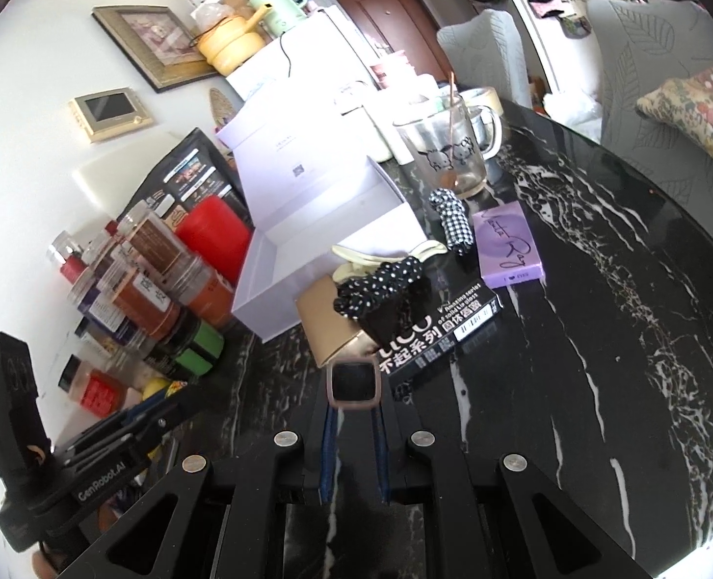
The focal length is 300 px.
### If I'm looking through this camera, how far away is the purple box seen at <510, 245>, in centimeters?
22.3 cm.

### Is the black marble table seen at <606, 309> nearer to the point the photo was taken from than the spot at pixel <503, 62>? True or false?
True.

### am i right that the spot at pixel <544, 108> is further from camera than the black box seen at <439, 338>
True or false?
True.

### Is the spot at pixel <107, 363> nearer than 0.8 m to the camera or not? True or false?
True.

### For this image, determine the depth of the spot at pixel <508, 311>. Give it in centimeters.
20.5 cm.

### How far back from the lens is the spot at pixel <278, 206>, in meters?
0.475 m.

